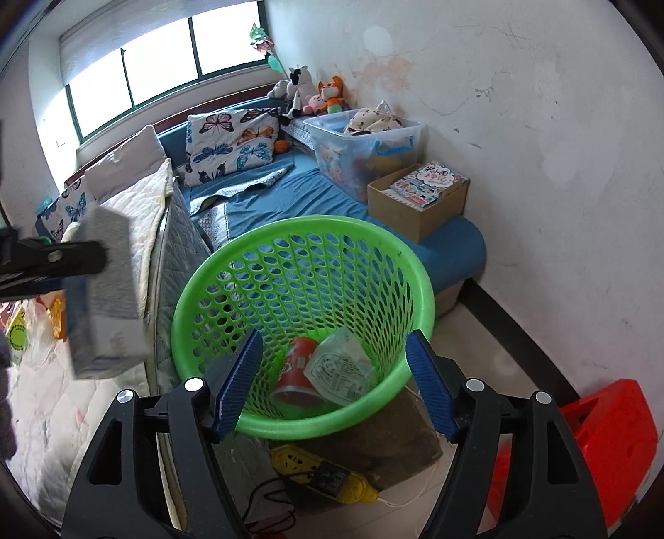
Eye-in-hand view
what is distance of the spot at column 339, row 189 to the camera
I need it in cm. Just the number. 95.8
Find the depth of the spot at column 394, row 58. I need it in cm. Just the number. 69.5
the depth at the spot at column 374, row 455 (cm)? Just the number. 31.2
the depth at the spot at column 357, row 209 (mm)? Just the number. 829
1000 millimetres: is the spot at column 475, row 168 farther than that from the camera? No
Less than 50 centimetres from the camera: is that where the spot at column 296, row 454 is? Yes
